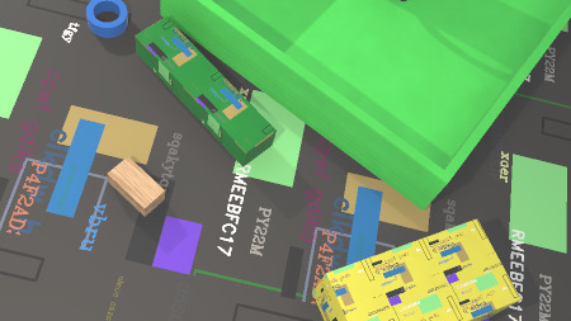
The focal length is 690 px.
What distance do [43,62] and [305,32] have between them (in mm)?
321

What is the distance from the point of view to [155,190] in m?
0.726

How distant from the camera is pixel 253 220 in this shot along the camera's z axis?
755mm

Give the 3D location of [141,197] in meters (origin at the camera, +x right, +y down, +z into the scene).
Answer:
(-0.153, 0.039, 0.720)

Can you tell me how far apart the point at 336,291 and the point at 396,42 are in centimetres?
37.7

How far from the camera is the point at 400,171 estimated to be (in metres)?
0.769

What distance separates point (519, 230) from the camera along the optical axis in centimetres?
80.5

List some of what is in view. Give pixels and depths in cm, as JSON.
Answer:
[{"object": "block", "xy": [136, 185], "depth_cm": 72.5}]

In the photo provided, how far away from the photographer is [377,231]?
2.538 ft

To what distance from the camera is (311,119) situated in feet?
2.654

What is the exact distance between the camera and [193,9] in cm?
80.3

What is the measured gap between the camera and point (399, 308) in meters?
0.662

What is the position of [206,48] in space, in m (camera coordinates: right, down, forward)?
(-0.098, -0.137, 0.846)
